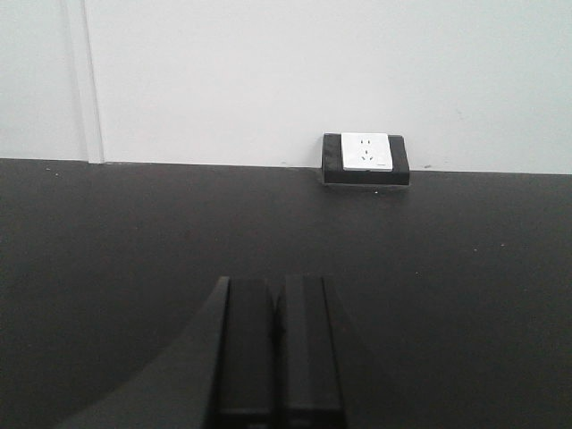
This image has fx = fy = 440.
camera proximity the spot at (140, 307) vs the spot at (304, 283) - The spot at (304, 283).
sensor-to-spot at (49, 251) distance - 51.2 centimeters.
the spot at (508, 368) distance from lens - 35.1 centimeters.
range the spot at (508, 368) to the spot at (304, 283) - 32.2 centimeters.
range to the spot at (447, 138) - 80.4 centimeters.
